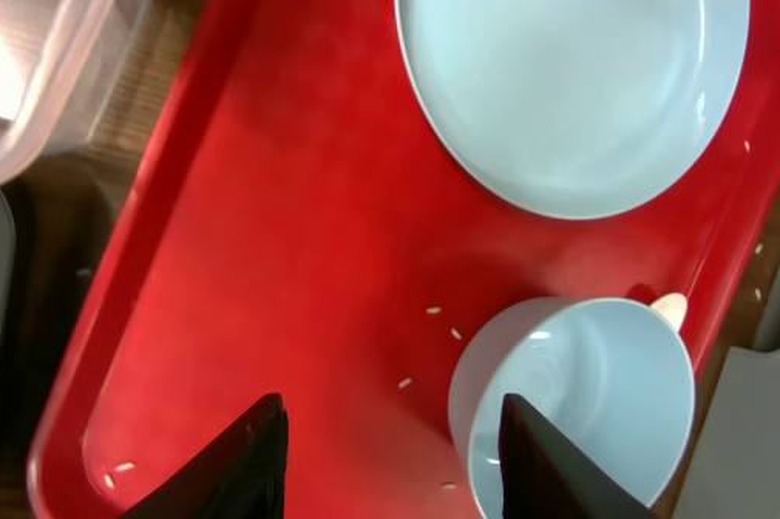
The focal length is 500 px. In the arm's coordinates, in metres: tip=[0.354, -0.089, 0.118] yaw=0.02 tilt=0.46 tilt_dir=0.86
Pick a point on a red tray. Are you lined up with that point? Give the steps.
Red tray: at (309, 227)
Where the gripper would land: (302, 287)
Error right in the image ≈ 0.003 m
Error up in the image ≈ 0.025 m
Image right, in the arm's axes = (cos(yaw), sin(yaw)) = (cos(0.02), sin(0.02)) = (1.000, 0.020)
Image up, in the arm's axes = (-sin(yaw), cos(yaw)) = (-0.020, 1.000)
Move = error right × image right + error up × image up = 0.003 × (1.000, 0.020) + 0.025 × (-0.020, 1.000) = (0.003, 0.025) m
Goal = tip + move = (0.354, -0.089) + (0.003, 0.025) = (0.357, -0.064) m
Distance to move = √(0.003² + 0.025²) = 0.025 m
Lined up (within 0.02 m)? 0.025 ≥ 0.02, so no
